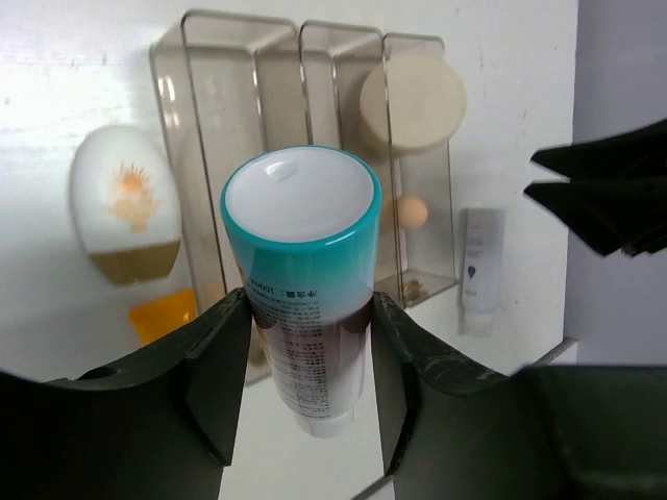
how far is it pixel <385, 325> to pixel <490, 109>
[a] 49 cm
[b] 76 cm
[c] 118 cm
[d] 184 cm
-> a
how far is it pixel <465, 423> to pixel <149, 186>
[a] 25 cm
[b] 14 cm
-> a
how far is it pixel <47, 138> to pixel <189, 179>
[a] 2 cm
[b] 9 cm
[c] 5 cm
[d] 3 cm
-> b
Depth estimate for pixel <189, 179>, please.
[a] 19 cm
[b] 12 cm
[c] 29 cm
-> c
